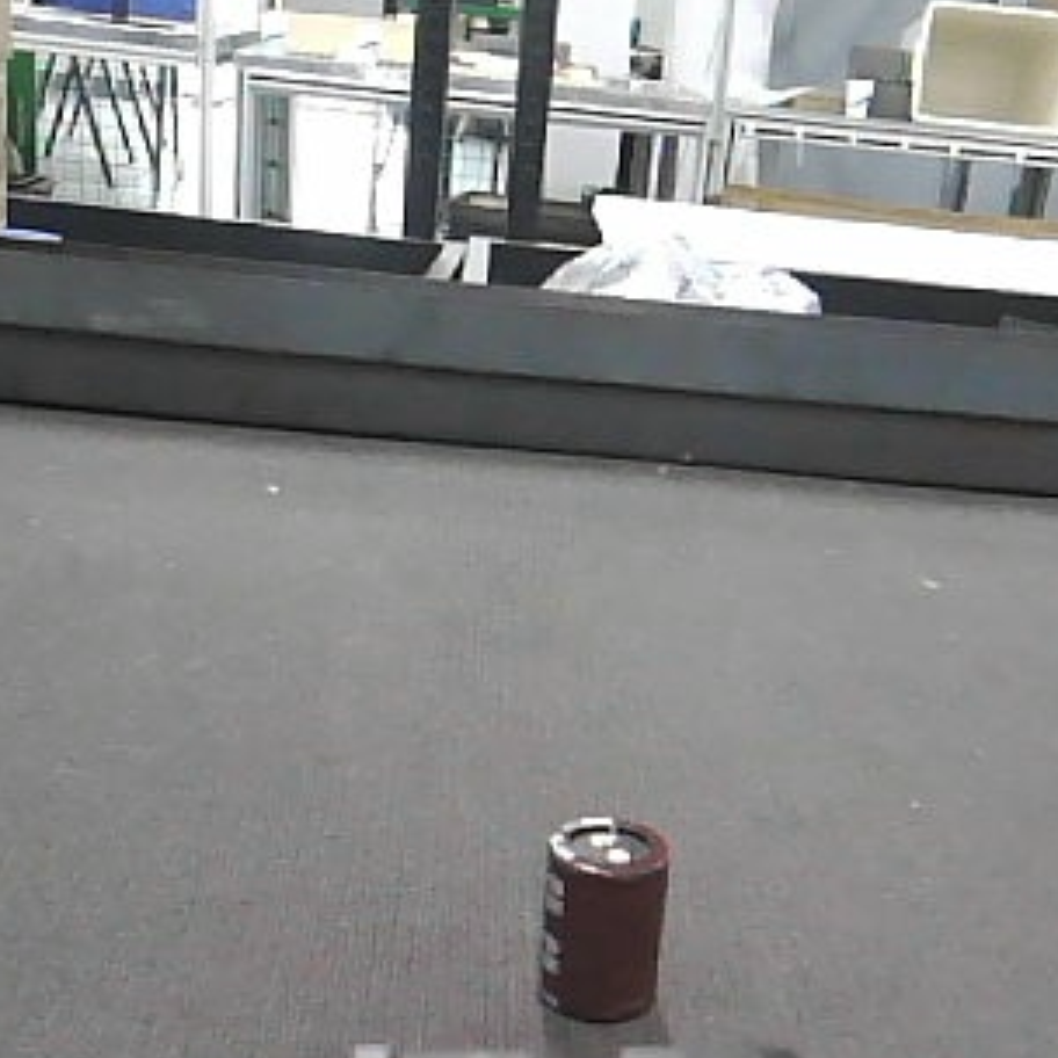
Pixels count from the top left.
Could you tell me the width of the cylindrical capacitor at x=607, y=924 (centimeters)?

2.8

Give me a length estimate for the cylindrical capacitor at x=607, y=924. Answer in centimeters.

4.9

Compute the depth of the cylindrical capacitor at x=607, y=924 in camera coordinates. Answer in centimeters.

40.8

